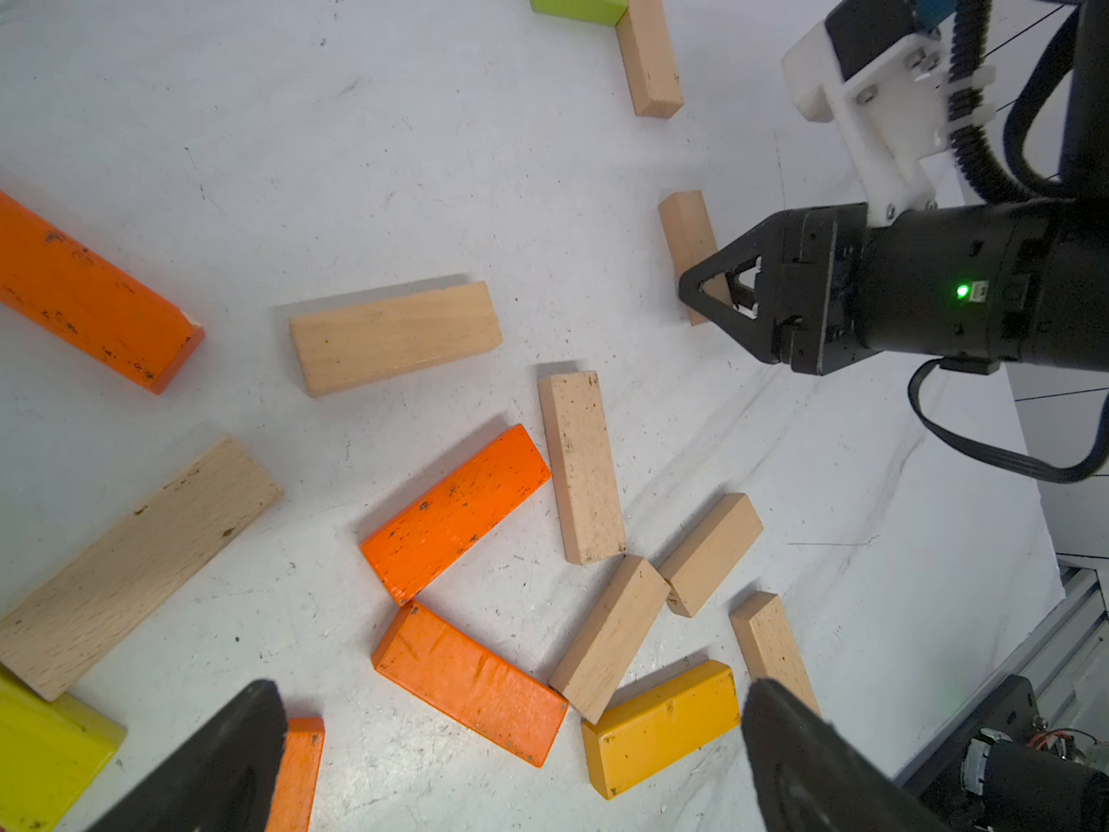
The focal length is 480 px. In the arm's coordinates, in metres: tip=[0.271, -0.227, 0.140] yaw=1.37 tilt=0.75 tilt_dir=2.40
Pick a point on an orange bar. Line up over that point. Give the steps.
Orange bar: at (433, 532)
Where the gripper would land: (372, 598)
Offset right in the image ≈ 0.022 m
Offset up in the image ≈ 0.027 m
Image right, in the arm's axes = (cos(yaw), sin(yaw)) = (cos(1.37), sin(1.37)) = (0.199, 0.980)
Image up, in the arm's axes = (-sin(yaw), cos(yaw)) = (-0.980, 0.199)
Move = offset right · image right + offset up · image up = 0.022 · (0.199, 0.980) + 0.027 · (-0.980, 0.199) = (-0.022, 0.027) m
Target = tip + move = (0.271, -0.227) + (-0.022, 0.027) = (0.249, -0.200) m
Distance to move = √((-0.022)² + 0.027²) = 0.035 m
Lined up before the move (within 0.02 m)? 0.035 ≥ 0.02, so no
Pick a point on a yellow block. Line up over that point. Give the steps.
Yellow block: at (661, 725)
Where the gripper would land: (372, 598)
Offset right in the image ≈ 0.142 m
Offset up in the image ≈ -0.064 m
Image right, in the arm's axes = (cos(yaw), sin(yaw)) = (cos(1.37), sin(1.37)) = (0.199, 0.980)
Image up, in the arm's axes = (-sin(yaw), cos(yaw)) = (-0.980, 0.199)
Move = offset right · image right + offset up · image up = 0.142 · (0.199, 0.980) + (-0.064) · (-0.980, 0.199) = (0.091, 0.126) m
Target = tip + move = (0.271, -0.227) + (0.091, 0.126) = (0.362, -0.101) m
Distance to move = √(0.091² + 0.126²) = 0.155 m
Lined up before the move (within 0.02 m)? 0.155 ≥ 0.02, so no
